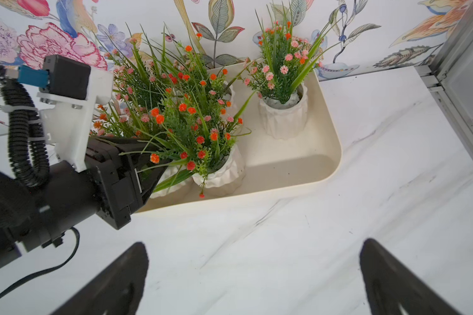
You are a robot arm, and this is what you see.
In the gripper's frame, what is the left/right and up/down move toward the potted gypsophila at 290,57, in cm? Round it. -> Shift 5 centimetres to the right and 5 centimetres up.
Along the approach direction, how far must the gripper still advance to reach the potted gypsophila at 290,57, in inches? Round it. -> Roughly 10 inches ahead of the tips.
